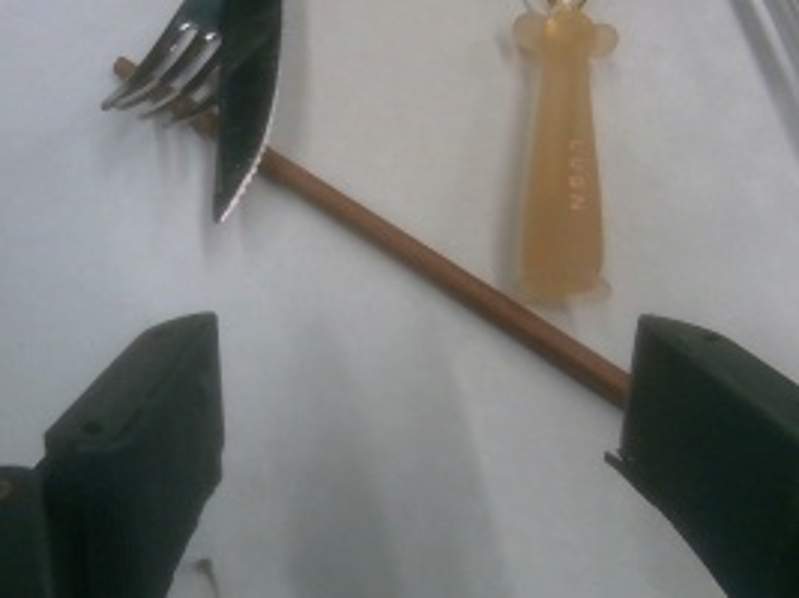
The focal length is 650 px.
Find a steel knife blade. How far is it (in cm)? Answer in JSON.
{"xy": [252, 46], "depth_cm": 14.9}
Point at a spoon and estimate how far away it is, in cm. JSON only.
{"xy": [561, 34], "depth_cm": 16.7}
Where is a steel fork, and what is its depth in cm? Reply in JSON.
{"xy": [172, 79], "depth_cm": 15.4}
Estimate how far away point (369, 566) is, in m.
0.13
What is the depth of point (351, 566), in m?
0.13
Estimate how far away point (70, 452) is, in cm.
6.6
